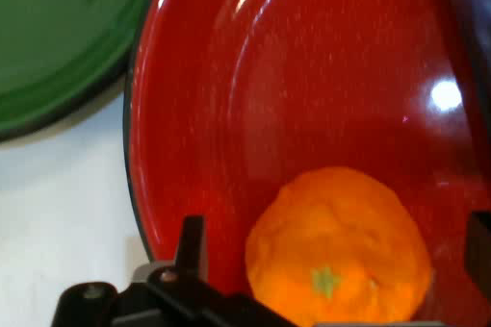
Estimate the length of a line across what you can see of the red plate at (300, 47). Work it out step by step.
Actual size ≈ 13.1 cm
Opposite edges: (135, 68), (480, 119)
Apparent size = sqrt((480 - 135)^2 + (119 - 68)^2) = 349 px
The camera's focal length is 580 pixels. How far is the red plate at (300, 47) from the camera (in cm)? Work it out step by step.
Distance from the camera = focal length * actual size / apparent size = 580 * 13.1 / 349 = 21.8 cm
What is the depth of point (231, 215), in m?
0.24
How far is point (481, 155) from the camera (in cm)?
22.2
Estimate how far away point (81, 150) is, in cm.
25.7
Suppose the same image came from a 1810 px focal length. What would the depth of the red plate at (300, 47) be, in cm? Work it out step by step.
Distance from the camera = focal length * actual size / apparent size = 1810 * 13.1 / 349 = 67.9 cm
